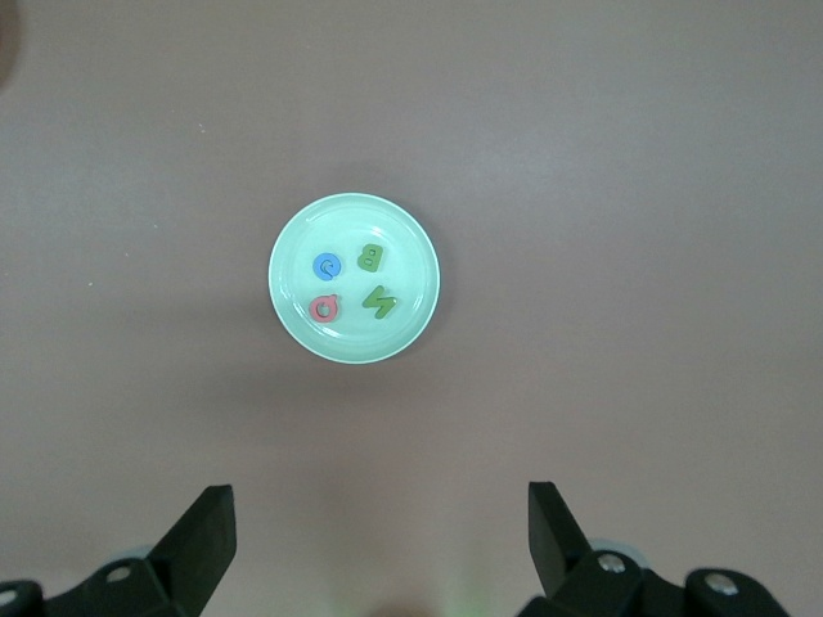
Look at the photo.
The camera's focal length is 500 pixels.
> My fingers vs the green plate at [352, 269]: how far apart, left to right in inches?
Left 2.3 inches.
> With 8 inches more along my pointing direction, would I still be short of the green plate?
Yes.
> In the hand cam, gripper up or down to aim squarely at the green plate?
Up.
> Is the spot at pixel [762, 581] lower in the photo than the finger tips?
Yes.
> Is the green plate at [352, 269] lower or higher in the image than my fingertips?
Higher.
